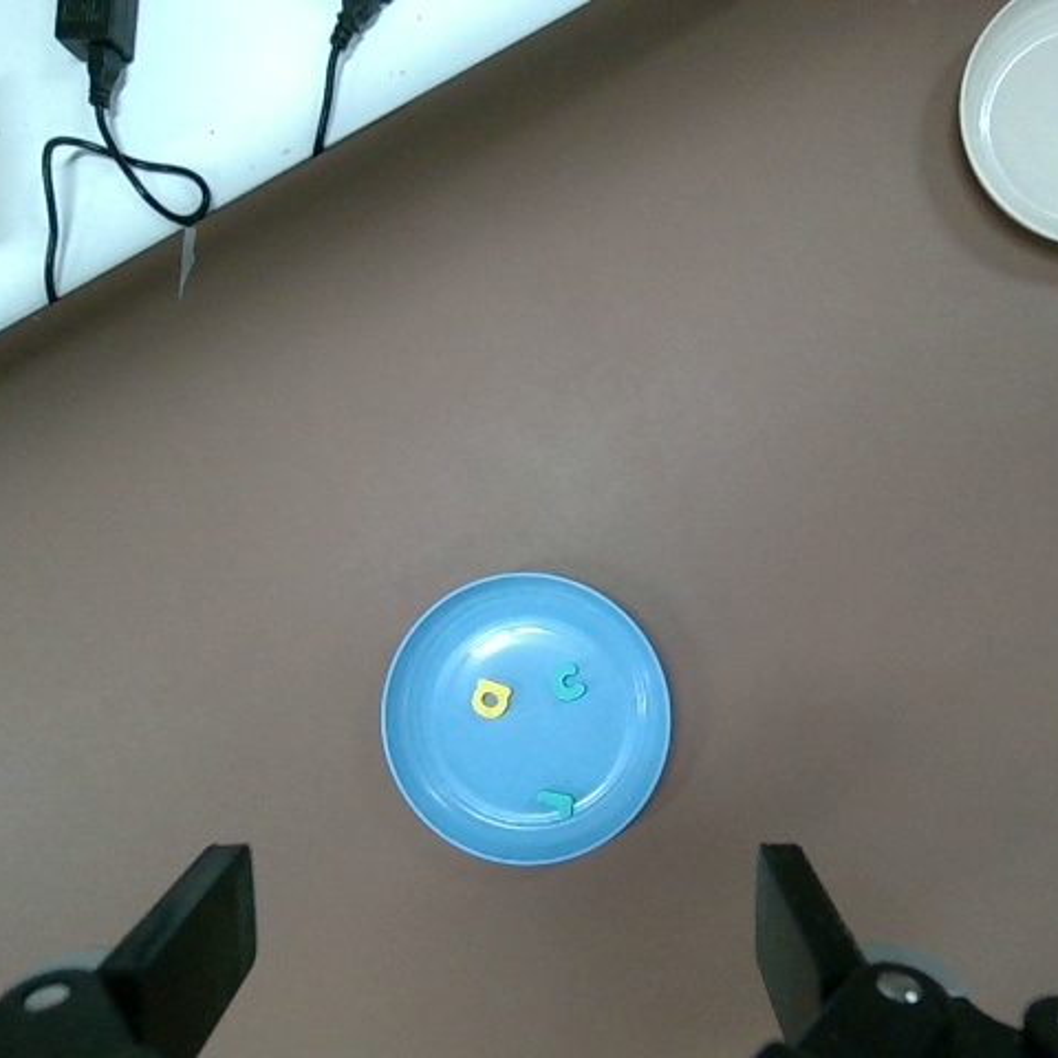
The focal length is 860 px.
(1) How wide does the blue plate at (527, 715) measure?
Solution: 19.6 centimeters.
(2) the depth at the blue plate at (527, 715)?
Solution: 59.7 centimeters.
